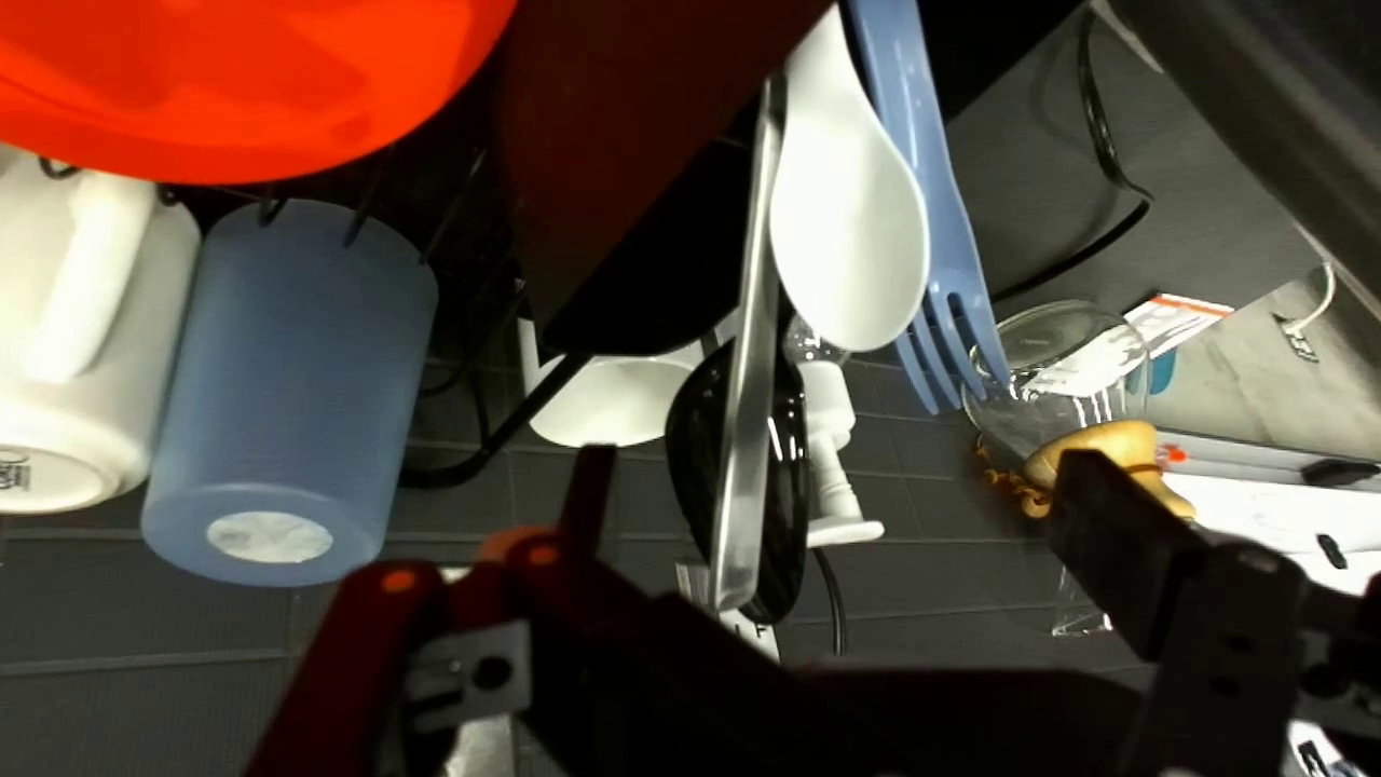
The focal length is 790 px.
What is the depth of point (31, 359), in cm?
21.8
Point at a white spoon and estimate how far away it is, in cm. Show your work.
Pixel: (850, 235)
Edge pixels: (772, 198), (906, 164)
Size in pixels = √((906 - 772)² + (198 - 164)²) = 138 px
True size ≈ 2.7 cm
Depth = focal length · true size / size in pixels = 790 · 2.7 / 138 = 15.5 cm
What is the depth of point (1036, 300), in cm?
57.1
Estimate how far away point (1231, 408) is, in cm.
136.8
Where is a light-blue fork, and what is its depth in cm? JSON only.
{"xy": [889, 33], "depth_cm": 15.6}
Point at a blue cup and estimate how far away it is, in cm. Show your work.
Pixel: (309, 309)
Edge pixels: (249, 584), (335, 206)
Size in pixels = √((335 - 249)² + (584 - 206)²) = 388 px
True size ≈ 13.3 cm
Depth = focal length · true size / size in pixels = 790 · 13.3 / 388 = 27.1 cm
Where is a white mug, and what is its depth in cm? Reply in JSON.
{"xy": [98, 246], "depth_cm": 22.5}
